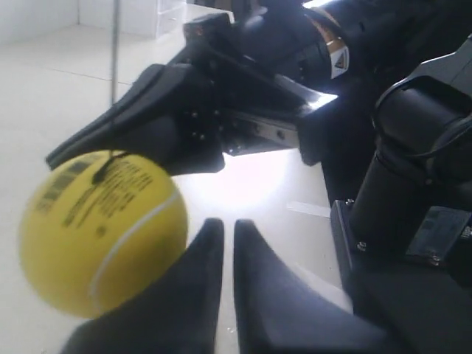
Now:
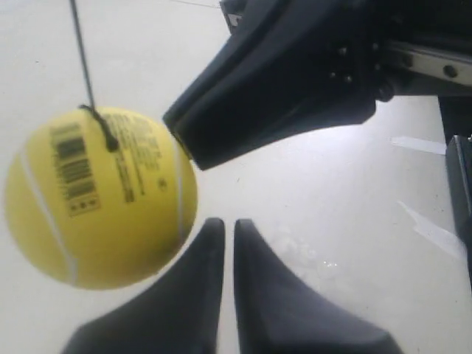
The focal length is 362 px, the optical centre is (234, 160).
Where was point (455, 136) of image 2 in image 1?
[336, 201]
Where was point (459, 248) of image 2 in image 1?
[346, 300]
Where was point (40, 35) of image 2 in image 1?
out of view
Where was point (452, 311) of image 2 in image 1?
out of view
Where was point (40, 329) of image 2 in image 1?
out of view
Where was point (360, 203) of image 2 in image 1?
hidden
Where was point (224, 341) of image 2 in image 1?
out of view
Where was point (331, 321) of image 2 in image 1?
on the gripper
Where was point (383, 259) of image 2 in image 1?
hidden
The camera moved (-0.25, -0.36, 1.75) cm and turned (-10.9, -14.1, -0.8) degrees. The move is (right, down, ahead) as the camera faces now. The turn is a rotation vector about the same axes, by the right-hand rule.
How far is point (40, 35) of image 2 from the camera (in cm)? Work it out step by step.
Match in image 1: out of view, so can't triangulate
Depth by eye ≈ 57.5 cm
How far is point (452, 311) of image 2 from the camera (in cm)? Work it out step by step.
Match in image 1: out of view, so can't triangulate
Depth by eye ≈ 25.5 cm
